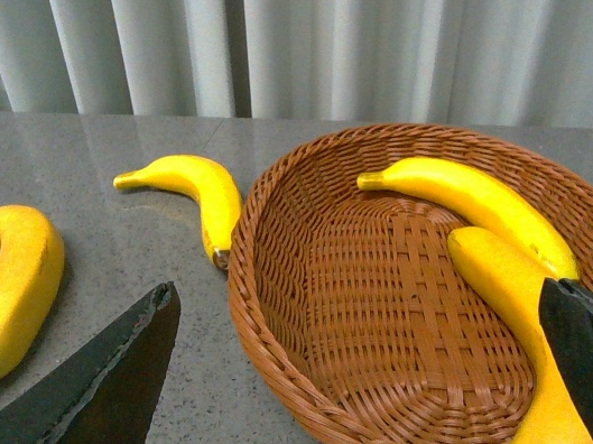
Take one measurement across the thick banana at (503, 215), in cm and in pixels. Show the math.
Real size ≈ 15.8 cm
Endpoints: (390, 166), (566, 243)
Size in the image = √((566 − 390)² + (243 − 166)²) = 192 px
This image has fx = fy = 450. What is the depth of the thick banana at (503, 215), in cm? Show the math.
Depth = focal length × real size / size in the image = 450 × 15.8 / 192 = 37.0 cm
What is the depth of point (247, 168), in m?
0.499
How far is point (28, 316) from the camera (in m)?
0.277
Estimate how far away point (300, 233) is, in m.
0.358
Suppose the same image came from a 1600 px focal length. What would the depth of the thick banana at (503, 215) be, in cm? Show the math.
Depth = focal length × real size / size in the image = 1600 × 15.8 / 192 = 131.7 cm
